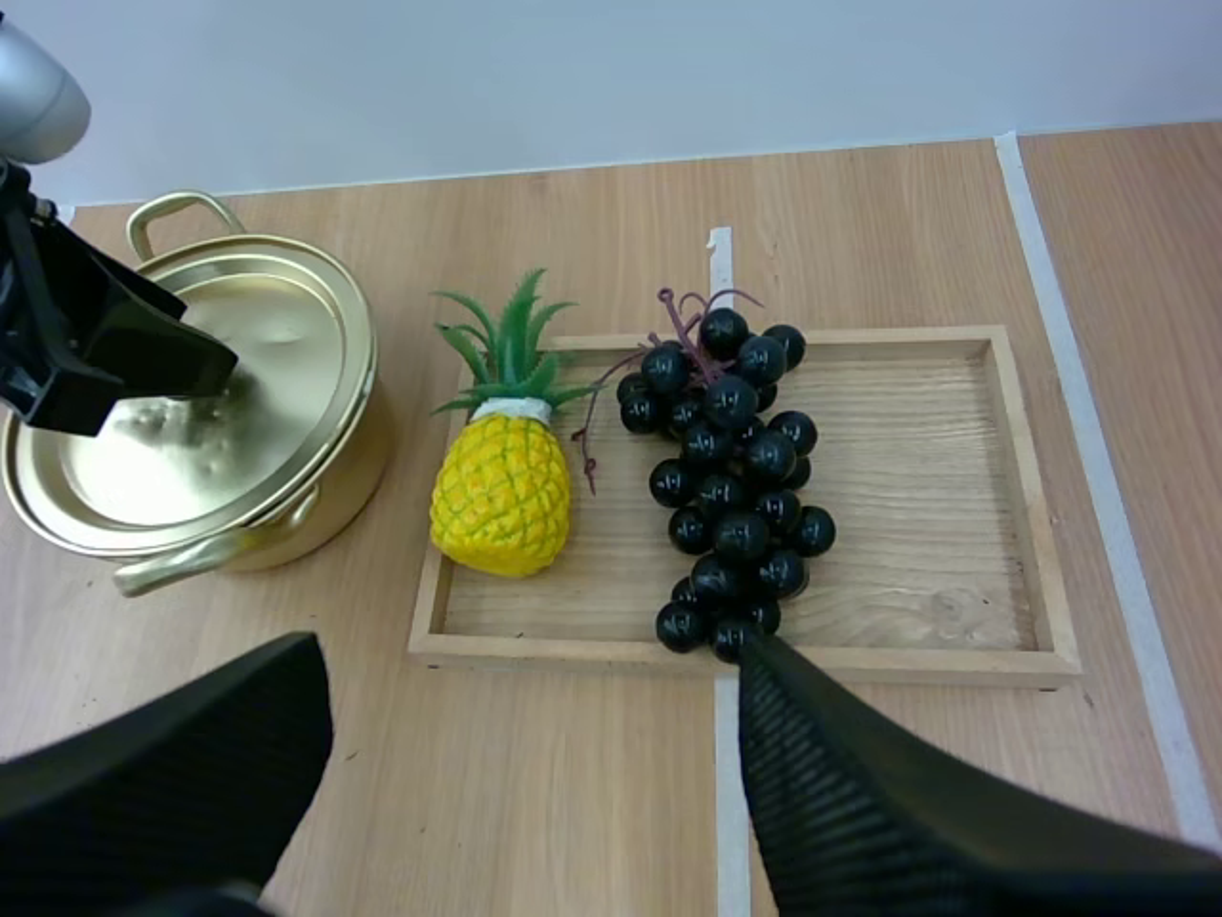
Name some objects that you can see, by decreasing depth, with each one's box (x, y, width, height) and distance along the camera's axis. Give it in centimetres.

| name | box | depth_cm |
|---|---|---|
| wooden tray | [409, 327, 672, 361] | 31.0 |
| gold metal pot | [0, 191, 390, 405] | 30.2 |
| black grape bunch | [617, 290, 219, 373] | 29.2 |
| yellow toy pineapple | [430, 269, 162, 308] | 28.8 |

